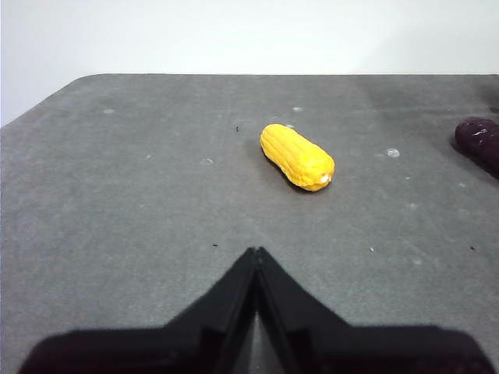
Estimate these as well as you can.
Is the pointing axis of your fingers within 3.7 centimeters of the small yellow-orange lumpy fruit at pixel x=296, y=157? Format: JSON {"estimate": false}
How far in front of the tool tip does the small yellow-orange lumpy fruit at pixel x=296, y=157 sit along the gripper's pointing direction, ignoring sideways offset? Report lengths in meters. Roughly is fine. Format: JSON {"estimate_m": 0.25}
